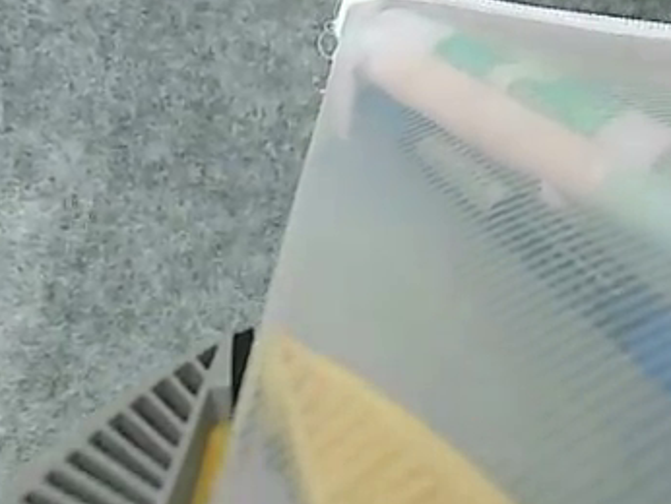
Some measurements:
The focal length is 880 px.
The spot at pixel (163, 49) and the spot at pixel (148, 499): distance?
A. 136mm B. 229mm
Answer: A
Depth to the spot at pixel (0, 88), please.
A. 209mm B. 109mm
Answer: A
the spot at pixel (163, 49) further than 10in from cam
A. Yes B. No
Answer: B
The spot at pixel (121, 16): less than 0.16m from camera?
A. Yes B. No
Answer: B
